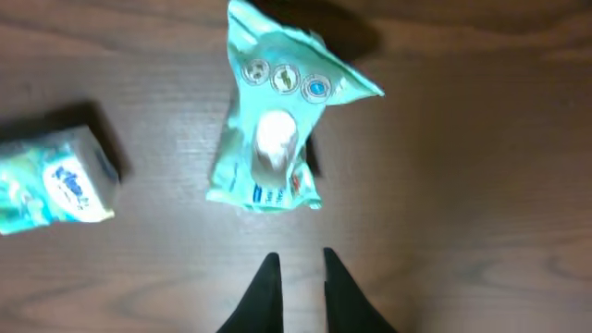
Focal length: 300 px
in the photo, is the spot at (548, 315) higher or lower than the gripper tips lower
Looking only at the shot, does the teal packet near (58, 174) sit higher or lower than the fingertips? higher
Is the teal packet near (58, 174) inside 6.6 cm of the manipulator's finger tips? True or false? false
